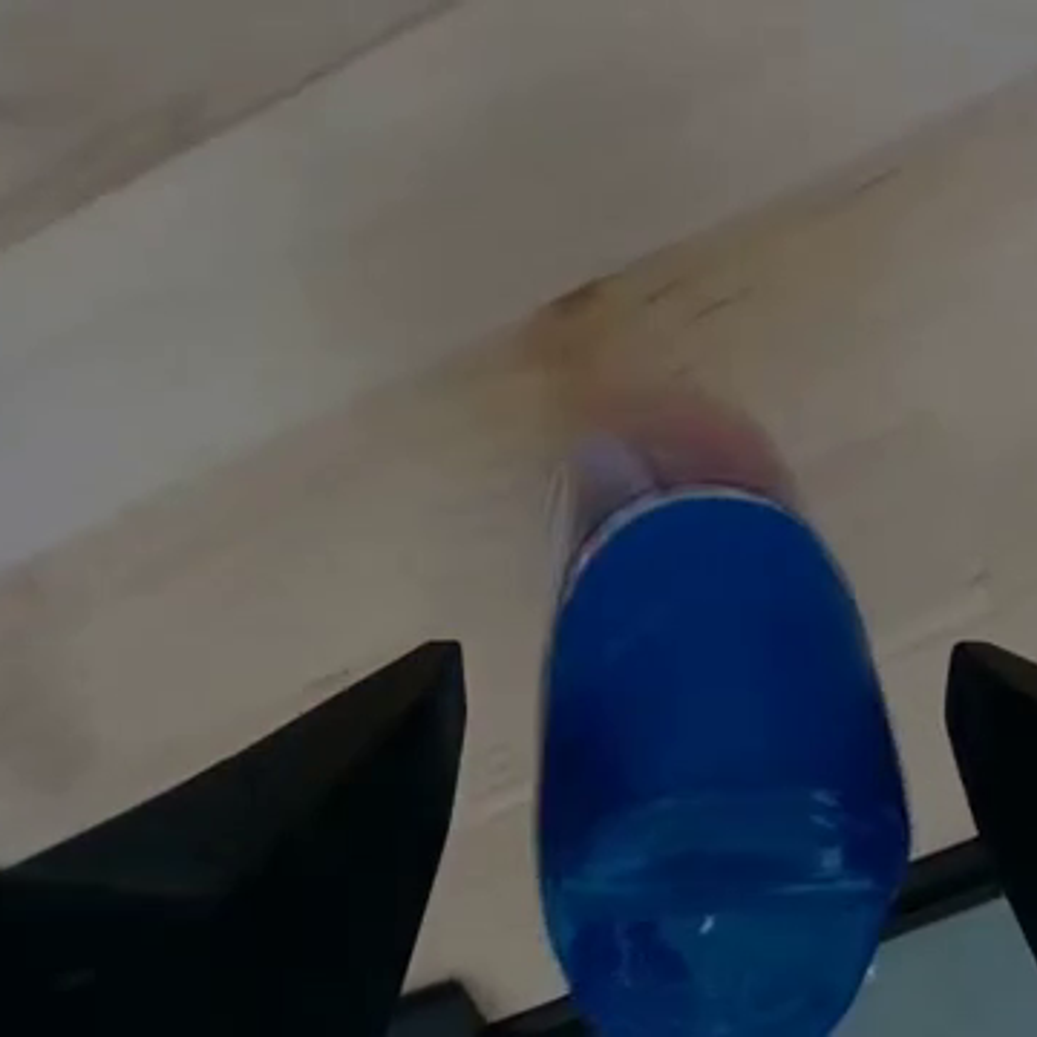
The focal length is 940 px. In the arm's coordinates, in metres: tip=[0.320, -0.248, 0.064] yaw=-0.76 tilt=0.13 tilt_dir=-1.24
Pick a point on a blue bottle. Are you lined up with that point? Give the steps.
Blue bottle: at (724, 802)
Spot straight below the gripper: (717, 690)
Gap right in the image: about -0.003 m
Gap up in the image: about -0.001 m
Image right, in the arm's axes = (cos(yaw), sin(yaw)) = (cos(-0.76), sin(-0.76)) = (0.725, -0.689)
Image up, in the arm's axes = (-sin(yaw), cos(yaw)) = (0.689, 0.725)
Move = gap right * image right + gap up * image up = -0.003 * (0.725, -0.689) + (-0.001) * (0.689, 0.725) = (-0.003, 0.001) m
New position = tip + move = (0.320, -0.248) + (-0.003, 0.001) = (0.317, -0.247) m
Length of the move = sqrt((-0.003)^2 + 0.001^2) = 0.003 m
Lined up (within 0.02 m)? 0.003 < 0.02, so yes
